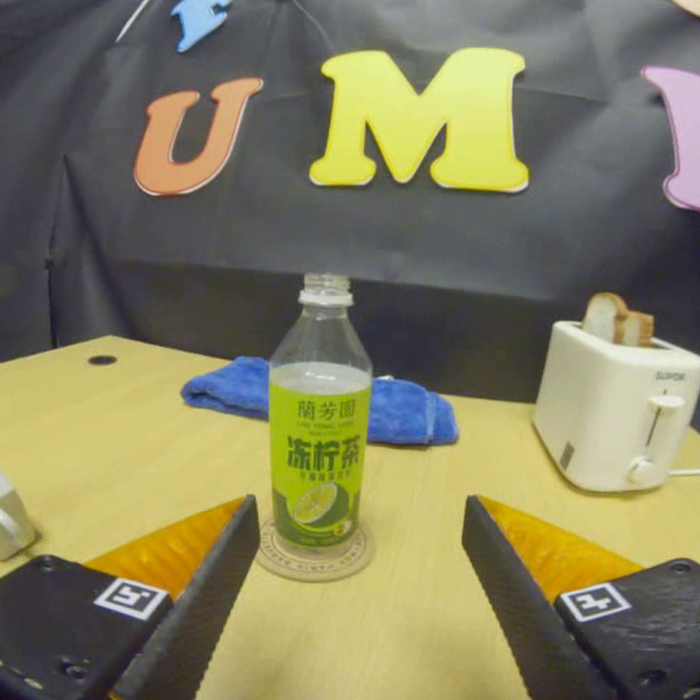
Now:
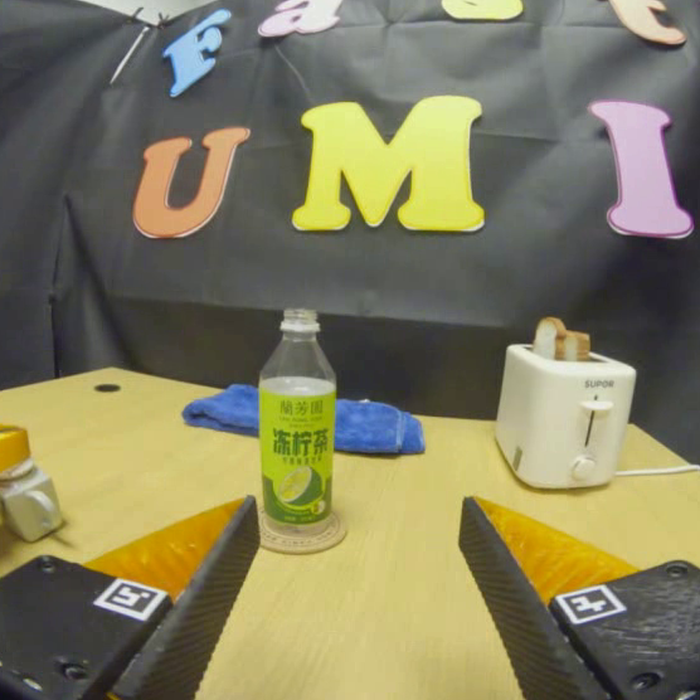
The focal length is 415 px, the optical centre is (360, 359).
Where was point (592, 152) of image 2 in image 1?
[645, 118]
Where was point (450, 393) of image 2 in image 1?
[482, 369]
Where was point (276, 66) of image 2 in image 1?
[294, 17]
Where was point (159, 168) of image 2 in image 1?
[163, 122]
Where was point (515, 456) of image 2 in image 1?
[564, 452]
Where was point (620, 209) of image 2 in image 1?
[676, 180]
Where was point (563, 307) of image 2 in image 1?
[616, 282]
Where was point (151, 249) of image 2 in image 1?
[153, 208]
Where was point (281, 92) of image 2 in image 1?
[299, 43]
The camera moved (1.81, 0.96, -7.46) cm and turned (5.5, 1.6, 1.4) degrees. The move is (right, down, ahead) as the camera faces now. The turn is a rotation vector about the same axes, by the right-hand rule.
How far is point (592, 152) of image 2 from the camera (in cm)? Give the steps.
Same point in image 1: (645, 118)
Lens distortion: too large to triangulate
Depth by eye: about 53.8 cm
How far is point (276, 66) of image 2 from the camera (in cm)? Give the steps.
Same point in image 1: (294, 17)
Lens distortion: too large to triangulate
Depth by eye: about 68.0 cm
